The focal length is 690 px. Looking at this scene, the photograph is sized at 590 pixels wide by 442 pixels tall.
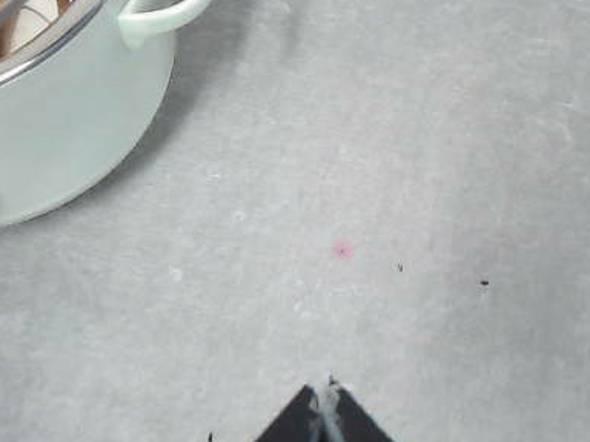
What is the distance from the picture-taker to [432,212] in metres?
0.431

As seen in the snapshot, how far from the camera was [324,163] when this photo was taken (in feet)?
1.439

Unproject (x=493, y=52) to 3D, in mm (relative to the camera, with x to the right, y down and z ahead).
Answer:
(137, -115, 480)

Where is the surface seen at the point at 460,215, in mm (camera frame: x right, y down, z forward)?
(104, -3, 431)

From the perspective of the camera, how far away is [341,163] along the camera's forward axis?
17.31 inches

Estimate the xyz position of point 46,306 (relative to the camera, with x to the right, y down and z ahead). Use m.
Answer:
(-0.138, 0.048, 0.391)

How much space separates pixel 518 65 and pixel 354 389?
0.253 meters

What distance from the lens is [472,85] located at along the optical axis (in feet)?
1.539

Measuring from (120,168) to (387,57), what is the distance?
0.190 m

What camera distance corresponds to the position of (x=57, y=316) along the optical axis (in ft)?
1.276

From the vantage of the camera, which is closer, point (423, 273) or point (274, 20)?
point (423, 273)

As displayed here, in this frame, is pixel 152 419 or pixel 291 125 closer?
pixel 152 419

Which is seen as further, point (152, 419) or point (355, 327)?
point (355, 327)

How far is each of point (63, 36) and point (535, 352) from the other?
0.987 feet

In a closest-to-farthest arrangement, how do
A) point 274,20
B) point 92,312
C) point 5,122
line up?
1. point 5,122
2. point 92,312
3. point 274,20

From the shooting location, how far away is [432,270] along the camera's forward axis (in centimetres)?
41.6

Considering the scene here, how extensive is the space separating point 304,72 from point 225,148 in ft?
0.251

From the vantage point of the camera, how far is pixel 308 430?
0.341 ft

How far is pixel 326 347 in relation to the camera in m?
0.394

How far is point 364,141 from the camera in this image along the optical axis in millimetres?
447

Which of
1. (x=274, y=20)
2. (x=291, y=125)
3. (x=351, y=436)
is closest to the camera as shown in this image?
(x=351, y=436)

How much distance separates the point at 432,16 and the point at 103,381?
0.324 m

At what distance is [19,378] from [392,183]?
0.798ft
